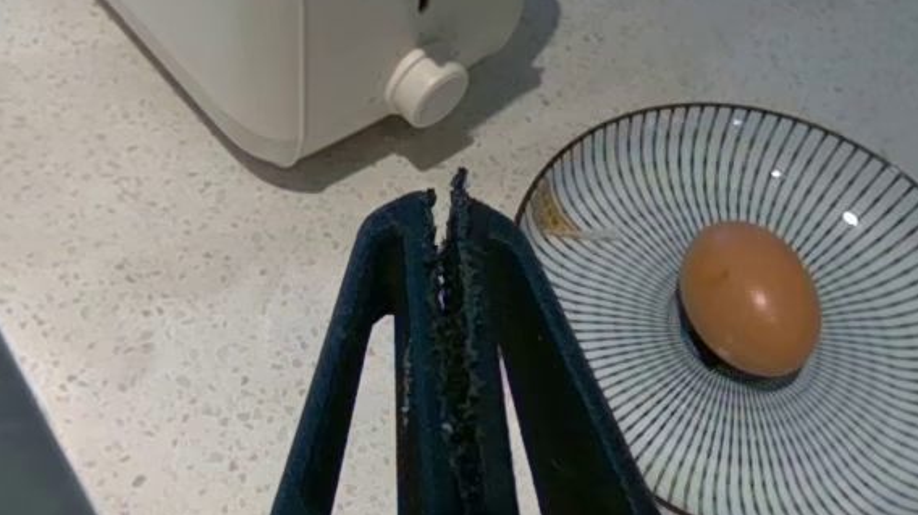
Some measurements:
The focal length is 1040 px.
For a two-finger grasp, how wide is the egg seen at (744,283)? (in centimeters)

Maybe 5.5 cm.

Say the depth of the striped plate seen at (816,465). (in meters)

0.360 m or so.

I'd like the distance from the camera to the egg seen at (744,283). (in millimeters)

Its depth is about 360 mm.

